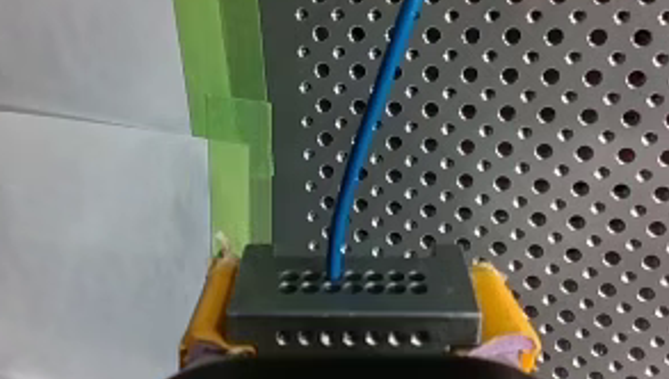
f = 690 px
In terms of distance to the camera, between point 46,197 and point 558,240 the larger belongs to point 46,197.
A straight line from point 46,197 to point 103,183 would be 5.0 cm long.
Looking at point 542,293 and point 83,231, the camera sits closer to point 542,293.
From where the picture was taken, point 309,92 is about 38.5 cm away.
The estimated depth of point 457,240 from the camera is 40.2 cm.
